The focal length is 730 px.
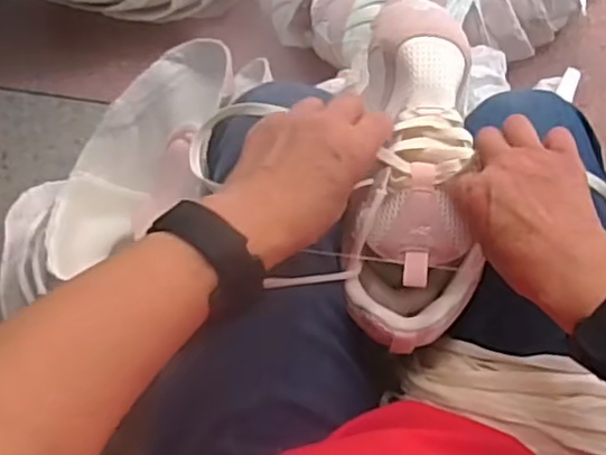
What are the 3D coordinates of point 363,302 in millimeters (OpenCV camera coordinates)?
(42, 50, 499)

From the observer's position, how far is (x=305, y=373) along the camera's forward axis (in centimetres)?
49.3

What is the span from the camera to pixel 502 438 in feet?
1.463

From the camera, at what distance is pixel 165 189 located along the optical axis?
65.3 cm

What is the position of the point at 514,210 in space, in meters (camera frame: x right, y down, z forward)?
(0.121, -0.009, 0.408)

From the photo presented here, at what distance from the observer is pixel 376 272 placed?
0.543m

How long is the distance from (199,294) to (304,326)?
13.7 centimetres

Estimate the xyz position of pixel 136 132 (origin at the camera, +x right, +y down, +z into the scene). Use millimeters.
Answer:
(-137, -80, 639)

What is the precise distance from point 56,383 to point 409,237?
0.252 metres

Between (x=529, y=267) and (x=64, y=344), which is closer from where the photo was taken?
(x=64, y=344)

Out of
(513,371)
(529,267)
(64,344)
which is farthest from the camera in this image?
(513,371)

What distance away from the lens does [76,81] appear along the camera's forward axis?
97.5cm

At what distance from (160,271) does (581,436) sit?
27.4 centimetres

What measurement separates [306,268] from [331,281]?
0.082 feet

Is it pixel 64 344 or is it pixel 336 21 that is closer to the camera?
pixel 64 344

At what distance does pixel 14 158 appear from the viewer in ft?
3.240

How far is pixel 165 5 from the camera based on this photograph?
35.35 inches

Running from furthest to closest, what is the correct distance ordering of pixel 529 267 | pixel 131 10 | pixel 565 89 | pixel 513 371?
pixel 131 10 > pixel 565 89 > pixel 513 371 > pixel 529 267

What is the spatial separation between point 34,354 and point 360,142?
0.668 ft

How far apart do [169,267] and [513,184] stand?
0.197 meters

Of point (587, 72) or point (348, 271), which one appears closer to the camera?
point (348, 271)

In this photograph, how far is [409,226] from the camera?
0.499 meters

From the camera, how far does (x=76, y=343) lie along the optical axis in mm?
332
